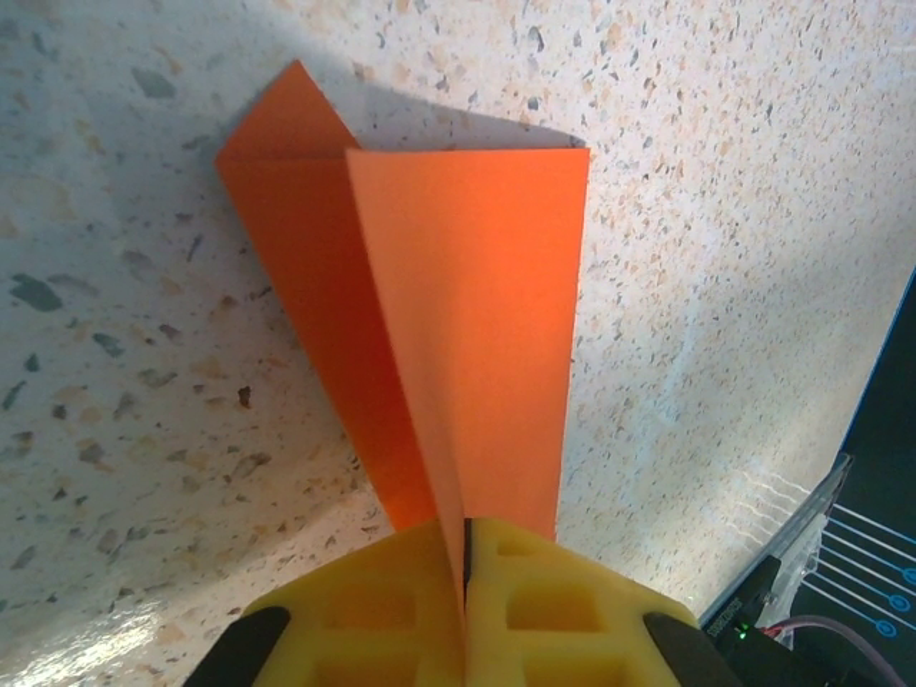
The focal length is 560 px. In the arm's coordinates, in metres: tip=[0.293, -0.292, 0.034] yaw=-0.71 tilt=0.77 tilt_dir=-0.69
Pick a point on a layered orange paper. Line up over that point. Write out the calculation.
Layered orange paper: pixel (424, 268)
Going straight down, the gripper lands at: (413, 506)
Offset right in the picture ≈ 0.004 m
Offset up in the picture ≈ 0.044 m
Picture right, in the arm's axes = (cos(yaw), sin(yaw)) = (cos(-0.71), sin(-0.71)) = (0.758, -0.652)
Picture up, in the arm's axes = (-sin(yaw), cos(yaw)) = (0.652, 0.758)
Move = offset right × picture right + offset up × picture up = 0.004 × (0.758, -0.652) + 0.044 × (0.652, 0.758) = (0.032, 0.031) m
New position = tip + move = (0.293, -0.292) + (0.032, 0.031) = (0.325, -0.261) m
Length of the move = √(0.032² + 0.031²) = 0.045 m
Lined up before the move (within 0.02 m)? 0.045 ≥ 0.02, so no
